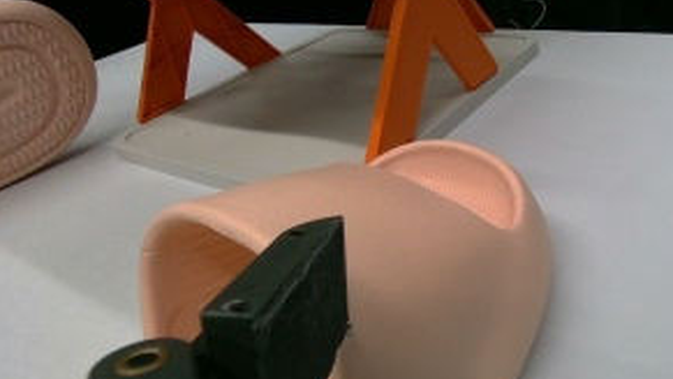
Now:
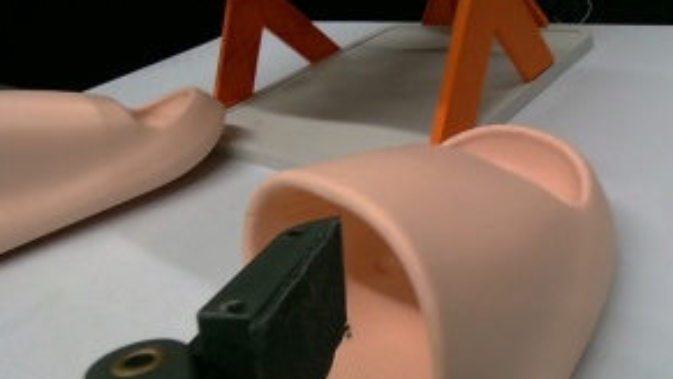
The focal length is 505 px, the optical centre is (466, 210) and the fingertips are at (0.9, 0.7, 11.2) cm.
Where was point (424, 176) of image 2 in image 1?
[339, 205]
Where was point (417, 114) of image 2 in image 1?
[357, 124]
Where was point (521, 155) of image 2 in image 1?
[454, 174]
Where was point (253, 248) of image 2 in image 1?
[150, 281]
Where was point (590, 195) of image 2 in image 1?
[524, 215]
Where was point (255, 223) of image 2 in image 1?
[152, 258]
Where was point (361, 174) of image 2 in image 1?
[267, 205]
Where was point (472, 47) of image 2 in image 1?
[409, 57]
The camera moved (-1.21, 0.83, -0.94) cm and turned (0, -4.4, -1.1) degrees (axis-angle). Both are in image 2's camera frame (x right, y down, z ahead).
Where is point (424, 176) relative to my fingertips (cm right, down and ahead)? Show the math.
In image 1: (339, 205)
Lens distortion: small
With the camera's turn undone = (339, 205) rotated by (0, 4.4, 1.1) degrees = (380, 203)
Disparity in x = 380 - 424 = -44 px
Pixels from centre = 380 - 466 = -86 px
Depth = (focal length * move right - pixels from centre * move ahead) / disparity = (505 * (-1.21) - (-86) * (-0.94)) / (-44) = (-611.05 - 80.84) / (-44) = -691.89 / (-44) = 15.7 cm
Right of the camera = (x - centre x) * depth / focal length = (424 - 466) * 15.7 / 505 = -1.3 cm
Down from the camera = (y - centre y) * depth / focal length = (176 - 210) * 15.7 / 505 = -1.1 cm
Offset = (right, down, depth) - fingertips = (-1.3, -1.1, 15.7) - (0.9, 0.7, 11.2) = (-2.2, -1.8, 4.5) cm
Between the fingers? no
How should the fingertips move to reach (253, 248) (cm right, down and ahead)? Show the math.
In image 1: (150, 281)
Lens distortion: small
With the camera's turn undone = (150, 281) rotated by (0, 4.4, 1.1) degrees = (200, 272)
Disparity in x = 200 - 253 = -53 px
Pixels from centre = 200 - 466 = -266 px
Depth = (focal length * move right - pixels from centre * move ahead) / disparity = (505 * (-1.21) - (-266) * (-0.94)) / (-53) = (-611.05 - 250.04) / (-53) = -861.09 / (-53) = 16.2 cm
Right of the camera = (x - centre x) * depth / focal length = (253 - 466) * 16.2 / 505 = -6.8 cm
Down from the camera = (y - centre y) * depth / focal length = (248 - 210) * 16.2 / 505 = 1.2 cm
Offset = (right, down, depth) - fingertips = (-6.8, 1.2, 16.2) - (0.9, 0.7, 11.2) = (-7.7, 0.5, 5.0) cm
Between the fingers? no
